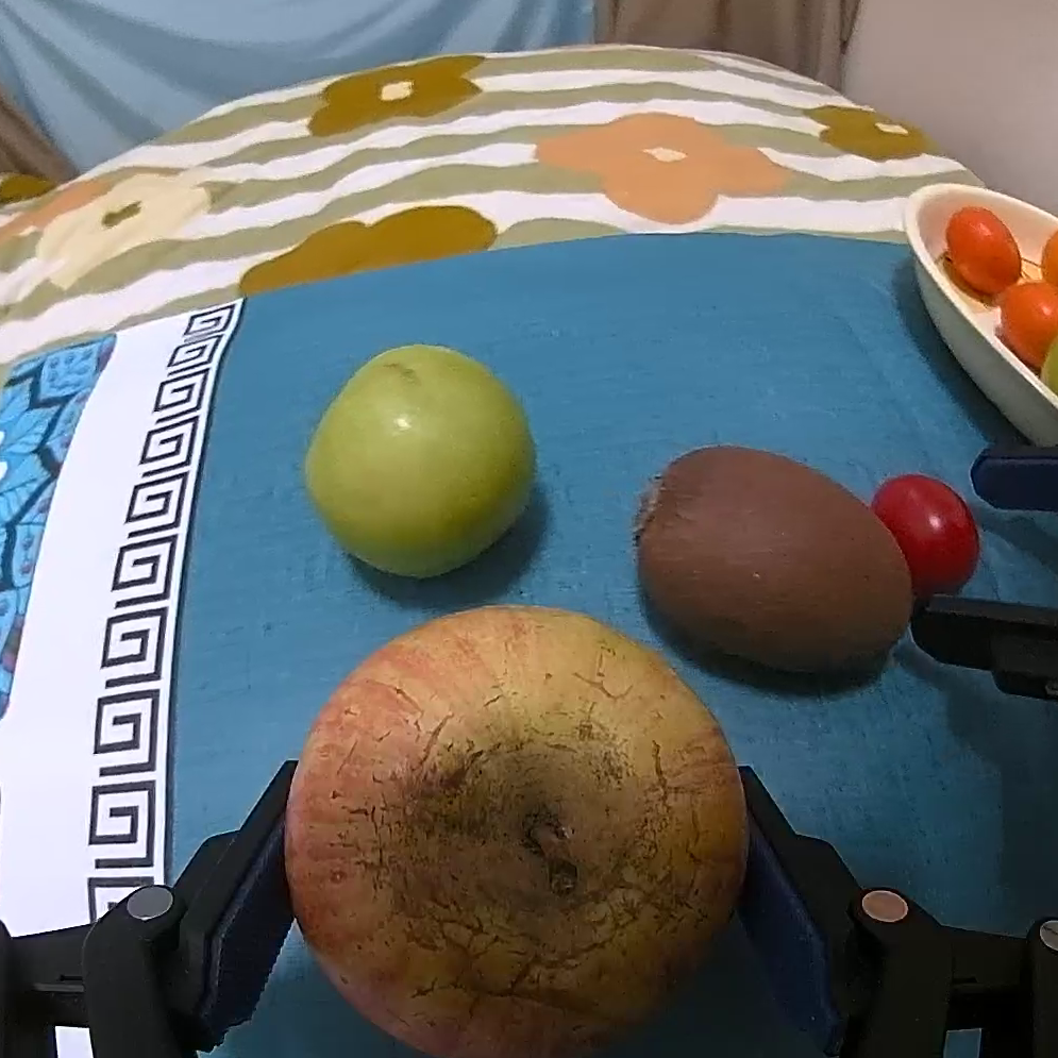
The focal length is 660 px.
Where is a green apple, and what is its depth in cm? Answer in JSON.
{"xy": [420, 459], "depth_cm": 12.9}
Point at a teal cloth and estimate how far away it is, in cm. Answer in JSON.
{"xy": [775, 343], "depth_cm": 19.9}
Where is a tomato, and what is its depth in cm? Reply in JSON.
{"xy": [928, 521], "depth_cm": 13.2}
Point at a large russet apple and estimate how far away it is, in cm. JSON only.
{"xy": [521, 819], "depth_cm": 7.7}
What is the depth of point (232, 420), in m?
0.196
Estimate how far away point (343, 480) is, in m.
0.131
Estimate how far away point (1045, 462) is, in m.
0.127
